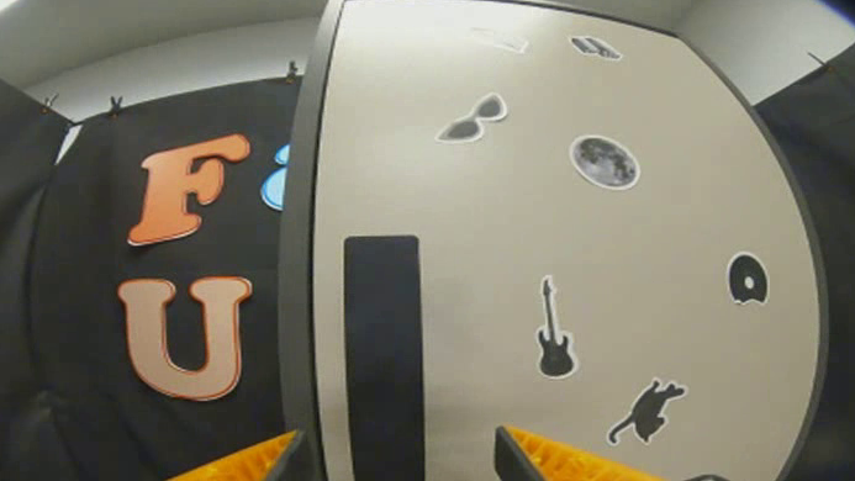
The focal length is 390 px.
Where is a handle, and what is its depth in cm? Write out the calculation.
Position in the image: (383, 361)
Edges: (345, 367), (422, 364)
Size in pixels = √((422 − 345)² + (367 − 364)²) = 77 px
Actual size ≈ 3.3 cm
Depth = focal length × actual size / size in pixels = 390 × 3.3 / 77 = 16.7 cm
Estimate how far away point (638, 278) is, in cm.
18.7
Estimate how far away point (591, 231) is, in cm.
19.6
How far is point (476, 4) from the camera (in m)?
0.263
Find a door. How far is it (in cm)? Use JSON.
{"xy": [592, 322], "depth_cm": 18.4}
